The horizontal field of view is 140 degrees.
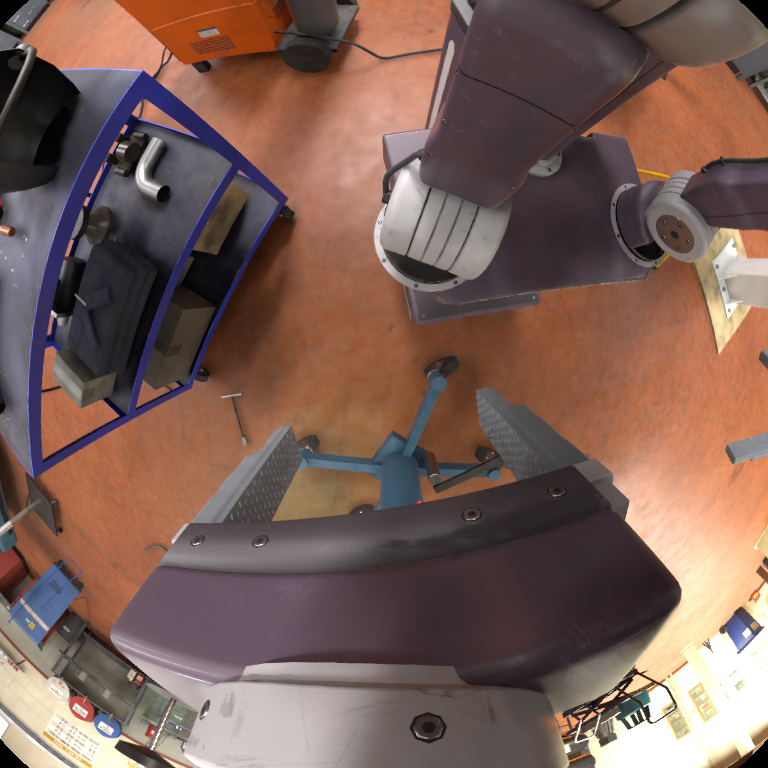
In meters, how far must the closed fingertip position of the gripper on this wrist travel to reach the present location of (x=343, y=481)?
1.170

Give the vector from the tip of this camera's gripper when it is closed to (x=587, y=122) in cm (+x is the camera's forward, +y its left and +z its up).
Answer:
(1.9, -21.7, 30.5)

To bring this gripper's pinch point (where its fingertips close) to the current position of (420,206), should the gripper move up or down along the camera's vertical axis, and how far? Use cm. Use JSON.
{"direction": "up", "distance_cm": 17.1}

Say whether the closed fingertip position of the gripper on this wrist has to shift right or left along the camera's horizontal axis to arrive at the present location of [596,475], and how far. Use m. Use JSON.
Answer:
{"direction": "right", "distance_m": 0.060}

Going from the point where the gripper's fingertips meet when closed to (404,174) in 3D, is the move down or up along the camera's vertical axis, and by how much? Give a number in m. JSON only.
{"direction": "up", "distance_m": 0.199}

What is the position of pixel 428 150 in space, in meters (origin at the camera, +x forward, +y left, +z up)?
(0.164, -0.029, 0.151)

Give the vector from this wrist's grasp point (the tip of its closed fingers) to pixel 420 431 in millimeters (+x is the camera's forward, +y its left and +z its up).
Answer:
(799, -114, -124)

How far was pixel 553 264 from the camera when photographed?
0.379m

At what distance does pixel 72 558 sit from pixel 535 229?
407.9 cm

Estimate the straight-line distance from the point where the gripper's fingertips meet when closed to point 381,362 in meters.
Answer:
0.966

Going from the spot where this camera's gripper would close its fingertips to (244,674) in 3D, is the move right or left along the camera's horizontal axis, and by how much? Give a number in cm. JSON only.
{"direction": "left", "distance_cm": 2.3}

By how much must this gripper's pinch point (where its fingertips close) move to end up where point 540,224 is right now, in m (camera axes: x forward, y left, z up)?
(0.181, -0.218, 0.249)

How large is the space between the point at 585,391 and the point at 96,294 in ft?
5.564

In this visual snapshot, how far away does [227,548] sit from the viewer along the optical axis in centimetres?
6.4

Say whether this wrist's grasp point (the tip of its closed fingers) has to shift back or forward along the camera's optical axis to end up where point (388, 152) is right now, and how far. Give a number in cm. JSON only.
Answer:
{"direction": "forward", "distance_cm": 16.2}

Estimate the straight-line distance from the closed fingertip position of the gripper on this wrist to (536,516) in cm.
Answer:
13.1

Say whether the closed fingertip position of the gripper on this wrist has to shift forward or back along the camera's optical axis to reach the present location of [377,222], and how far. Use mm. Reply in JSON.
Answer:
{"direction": "forward", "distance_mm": 187}

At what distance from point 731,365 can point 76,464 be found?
429.1cm

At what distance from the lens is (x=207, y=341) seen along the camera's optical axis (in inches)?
39.42

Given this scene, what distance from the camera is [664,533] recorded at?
1.412 m
